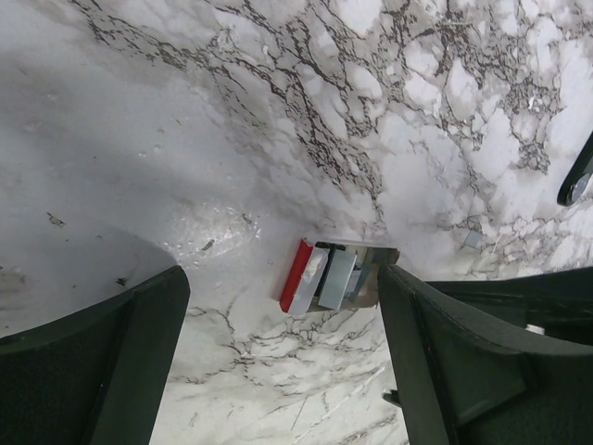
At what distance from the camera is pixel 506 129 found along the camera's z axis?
0.25 metres

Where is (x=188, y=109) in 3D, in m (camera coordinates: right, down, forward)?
(-0.039, -0.041, 0.127)

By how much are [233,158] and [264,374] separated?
0.13 metres

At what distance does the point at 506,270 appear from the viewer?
1.153ft

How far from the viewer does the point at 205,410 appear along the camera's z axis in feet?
0.64

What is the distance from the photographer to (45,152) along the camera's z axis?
0.356ft

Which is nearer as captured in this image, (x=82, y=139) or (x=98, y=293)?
(x=82, y=139)

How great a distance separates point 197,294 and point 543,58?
26.1cm

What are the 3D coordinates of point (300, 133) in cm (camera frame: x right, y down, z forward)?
(0.0, -4.0, 15.6)

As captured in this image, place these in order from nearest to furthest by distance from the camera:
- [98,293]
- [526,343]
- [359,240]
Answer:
1. [526,343]
2. [98,293]
3. [359,240]

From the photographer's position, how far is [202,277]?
0.520 feet

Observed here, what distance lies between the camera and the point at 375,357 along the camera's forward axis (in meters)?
0.28

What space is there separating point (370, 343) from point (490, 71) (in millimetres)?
192

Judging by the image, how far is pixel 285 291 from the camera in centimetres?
18.6

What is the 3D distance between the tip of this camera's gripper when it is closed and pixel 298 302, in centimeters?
4.0

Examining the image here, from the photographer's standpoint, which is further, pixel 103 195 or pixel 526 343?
pixel 103 195

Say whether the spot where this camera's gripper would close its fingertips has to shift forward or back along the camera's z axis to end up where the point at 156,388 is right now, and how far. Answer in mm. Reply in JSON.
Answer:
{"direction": "back", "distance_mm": 34}

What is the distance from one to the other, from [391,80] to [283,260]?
101 mm

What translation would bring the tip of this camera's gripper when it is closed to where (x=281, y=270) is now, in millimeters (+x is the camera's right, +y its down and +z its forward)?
(-2, 3, 34)

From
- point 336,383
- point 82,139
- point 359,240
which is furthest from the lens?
point 336,383

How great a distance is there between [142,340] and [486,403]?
0.09 metres

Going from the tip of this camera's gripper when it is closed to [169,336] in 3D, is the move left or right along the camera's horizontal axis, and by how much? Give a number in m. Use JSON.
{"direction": "left", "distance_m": 0.038}

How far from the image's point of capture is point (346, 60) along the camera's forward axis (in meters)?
0.15

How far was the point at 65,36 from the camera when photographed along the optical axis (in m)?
0.10

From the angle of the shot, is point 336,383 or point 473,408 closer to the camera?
point 473,408

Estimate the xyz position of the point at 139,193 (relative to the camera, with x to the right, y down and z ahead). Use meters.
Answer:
(-0.057, -0.012, 0.129)

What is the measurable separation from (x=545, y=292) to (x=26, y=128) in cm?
19.0
